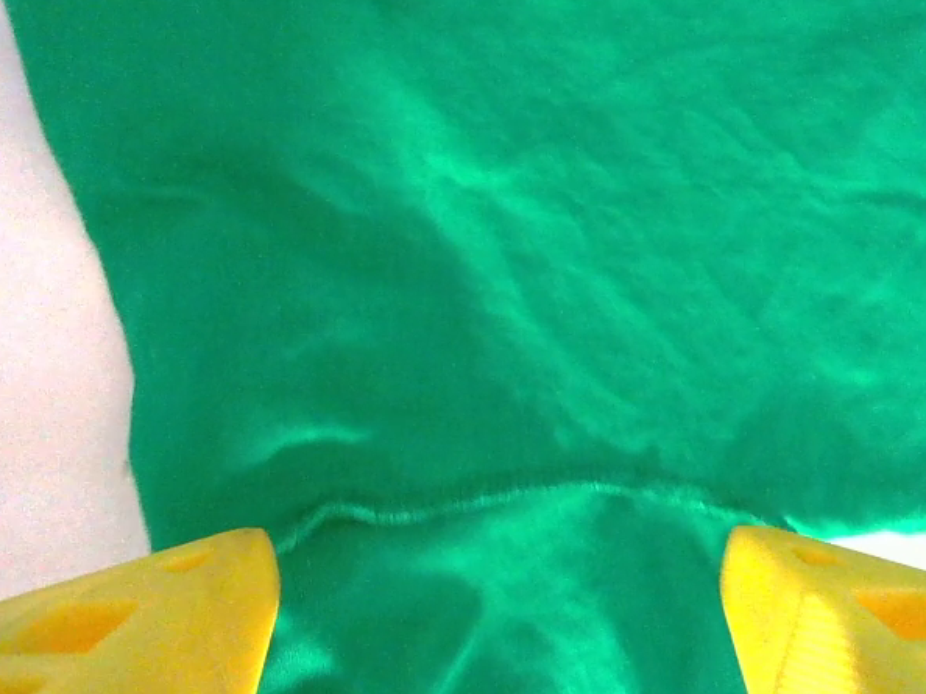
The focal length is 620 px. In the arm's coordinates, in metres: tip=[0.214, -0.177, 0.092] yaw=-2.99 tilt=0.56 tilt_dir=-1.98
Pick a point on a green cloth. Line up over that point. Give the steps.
Green cloth: pixel (530, 273)
Going straight down, the gripper lands at: (412, 468)
Offset right in the image ≈ 0.034 m
Offset up in the image ≈ 0.052 m
Image right, in the arm's axes = (cos(yaw), sin(yaw)) = (cos(-2.99), sin(-2.99)) = (-0.989, -0.151)
Image up, in the arm's axes = (-sin(yaw), cos(yaw)) = (0.151, -0.989)
Move = offset right * image right + offset up * image up = 0.034 * (-0.989, -0.151) + 0.052 * (0.151, -0.989) = (-0.026, -0.057) m
Goal = tip + move = (0.214, -0.177) + (-0.026, -0.057) = (0.188, -0.234) m
Length of the move = sqrt((-0.026)^2 + (-0.057)^2) = 0.063 m
Lined up already (within 0.02 m)? 0.063 >= 0.02, so no
